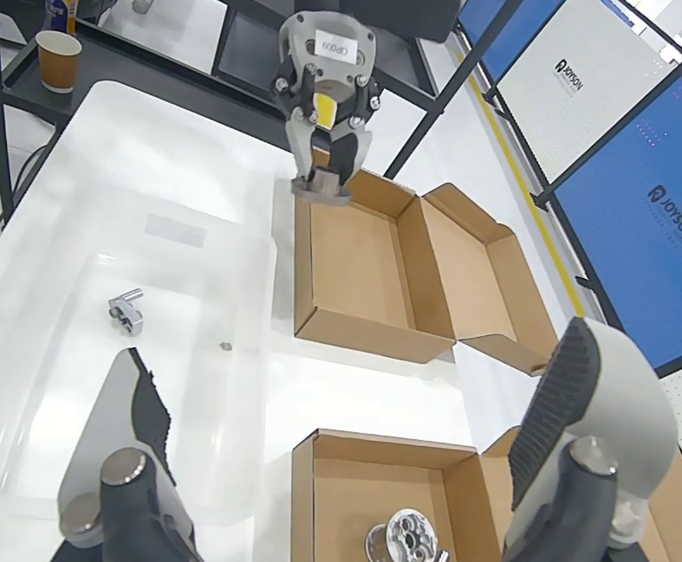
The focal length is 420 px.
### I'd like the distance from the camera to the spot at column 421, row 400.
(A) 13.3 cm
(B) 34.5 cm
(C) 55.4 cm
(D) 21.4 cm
(C)

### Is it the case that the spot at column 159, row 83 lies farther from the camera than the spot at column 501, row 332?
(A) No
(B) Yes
(B)

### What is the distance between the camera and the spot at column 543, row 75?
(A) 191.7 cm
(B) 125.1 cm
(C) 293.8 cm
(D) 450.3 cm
(C)

